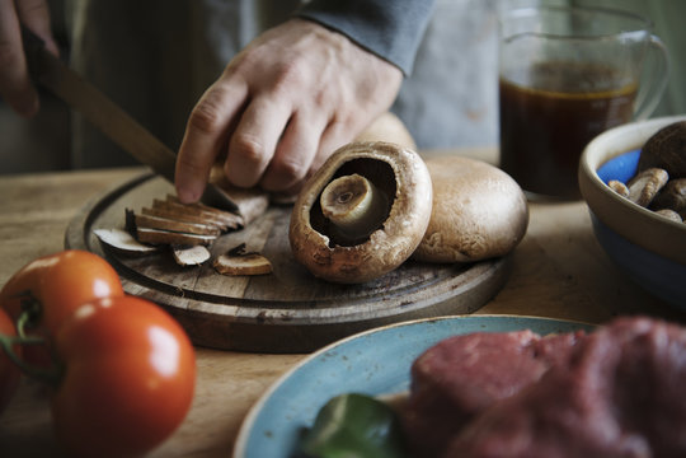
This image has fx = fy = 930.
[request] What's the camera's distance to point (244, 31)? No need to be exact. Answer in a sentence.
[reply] The photo places point (244, 31) at a depth of 74cm.
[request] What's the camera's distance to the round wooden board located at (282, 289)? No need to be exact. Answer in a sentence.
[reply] The photo places the round wooden board located at (282, 289) at a depth of 50cm.
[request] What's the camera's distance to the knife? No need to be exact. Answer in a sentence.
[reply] The photo places the knife at a depth of 58cm.
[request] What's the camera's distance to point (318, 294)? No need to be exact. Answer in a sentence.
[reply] The photo places point (318, 294) at a depth of 50cm.
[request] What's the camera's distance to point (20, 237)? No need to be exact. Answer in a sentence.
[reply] The photo places point (20, 237) at a depth of 61cm.
